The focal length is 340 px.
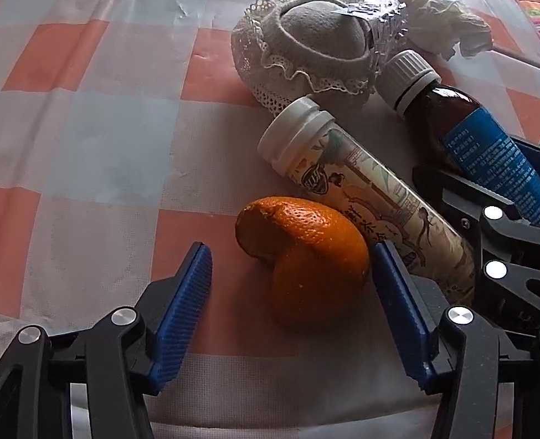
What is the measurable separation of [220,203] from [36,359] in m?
0.094

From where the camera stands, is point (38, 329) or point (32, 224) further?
point (32, 224)

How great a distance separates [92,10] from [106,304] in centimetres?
17.6

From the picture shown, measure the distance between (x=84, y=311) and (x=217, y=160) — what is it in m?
0.085

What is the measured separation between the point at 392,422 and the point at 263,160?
12.7 centimetres

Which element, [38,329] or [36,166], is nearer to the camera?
[38,329]

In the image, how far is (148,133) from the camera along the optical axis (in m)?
0.145

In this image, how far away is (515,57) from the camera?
0.727ft

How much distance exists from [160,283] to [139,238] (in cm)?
3.6

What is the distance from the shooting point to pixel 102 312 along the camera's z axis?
117 millimetres

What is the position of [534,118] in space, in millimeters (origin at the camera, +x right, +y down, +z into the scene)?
(203, -69, 195)

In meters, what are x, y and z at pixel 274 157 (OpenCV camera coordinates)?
(0.002, -0.023, 0.128)

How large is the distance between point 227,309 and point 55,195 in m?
0.088

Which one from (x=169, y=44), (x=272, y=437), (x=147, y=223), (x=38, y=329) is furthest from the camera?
(x=169, y=44)

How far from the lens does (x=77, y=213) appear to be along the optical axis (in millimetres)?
127

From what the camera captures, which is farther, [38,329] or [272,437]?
[272,437]

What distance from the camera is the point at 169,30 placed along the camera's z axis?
0.550 feet

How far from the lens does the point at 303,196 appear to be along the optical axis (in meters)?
0.146

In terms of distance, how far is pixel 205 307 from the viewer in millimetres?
124

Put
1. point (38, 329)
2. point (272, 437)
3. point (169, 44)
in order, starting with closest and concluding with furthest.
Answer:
point (38, 329) < point (272, 437) < point (169, 44)

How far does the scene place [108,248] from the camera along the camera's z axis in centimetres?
12.5

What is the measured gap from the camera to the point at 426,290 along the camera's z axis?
0.290 ft

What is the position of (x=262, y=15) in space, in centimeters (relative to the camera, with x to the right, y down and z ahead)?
(-0.5, -9.0, 13.3)
